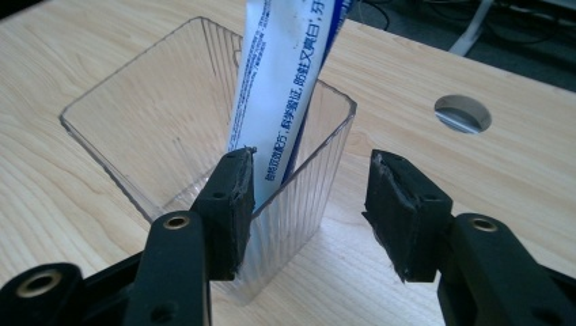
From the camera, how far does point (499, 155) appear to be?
244mm

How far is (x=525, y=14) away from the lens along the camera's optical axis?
1479 millimetres

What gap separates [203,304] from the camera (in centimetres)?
4.7

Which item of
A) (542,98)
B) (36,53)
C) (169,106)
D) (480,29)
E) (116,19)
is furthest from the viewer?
(480,29)

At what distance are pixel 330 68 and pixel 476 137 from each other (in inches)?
6.05

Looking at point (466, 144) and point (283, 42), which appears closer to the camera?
point (283, 42)

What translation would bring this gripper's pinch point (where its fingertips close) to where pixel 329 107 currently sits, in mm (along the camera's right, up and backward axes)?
(10, 31, -19)

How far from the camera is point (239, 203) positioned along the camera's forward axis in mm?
76

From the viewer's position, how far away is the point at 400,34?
1423 mm

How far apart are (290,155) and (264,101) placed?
0.073 feet

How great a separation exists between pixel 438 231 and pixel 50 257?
0.25 metres

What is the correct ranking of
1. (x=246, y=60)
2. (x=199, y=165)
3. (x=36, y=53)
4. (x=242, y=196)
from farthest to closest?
(x=36, y=53) > (x=199, y=165) > (x=246, y=60) > (x=242, y=196)

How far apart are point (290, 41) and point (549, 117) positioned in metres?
0.29

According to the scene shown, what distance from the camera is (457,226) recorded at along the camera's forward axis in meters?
0.07

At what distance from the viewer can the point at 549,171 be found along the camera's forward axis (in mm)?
234

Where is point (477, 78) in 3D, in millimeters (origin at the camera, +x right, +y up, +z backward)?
(194, 86, -299)

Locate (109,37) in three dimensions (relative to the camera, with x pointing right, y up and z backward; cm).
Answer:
(-22.0, 15.5, -36.2)

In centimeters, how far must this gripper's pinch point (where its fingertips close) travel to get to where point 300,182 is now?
0.5

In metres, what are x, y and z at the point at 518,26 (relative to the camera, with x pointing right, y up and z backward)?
(1.132, 0.669, -1.438)

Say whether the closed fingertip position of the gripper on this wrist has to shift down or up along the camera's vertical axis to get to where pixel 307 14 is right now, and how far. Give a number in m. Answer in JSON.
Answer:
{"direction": "up", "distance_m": 0.049}

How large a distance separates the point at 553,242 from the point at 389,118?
0.15 m

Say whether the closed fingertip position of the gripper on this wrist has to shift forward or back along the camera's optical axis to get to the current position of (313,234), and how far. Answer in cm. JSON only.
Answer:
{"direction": "forward", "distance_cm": 9.3}

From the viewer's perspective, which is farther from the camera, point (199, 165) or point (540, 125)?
point (540, 125)

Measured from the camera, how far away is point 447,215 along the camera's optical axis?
7.3cm

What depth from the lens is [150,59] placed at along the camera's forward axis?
154 millimetres

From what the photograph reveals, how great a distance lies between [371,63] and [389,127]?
91mm
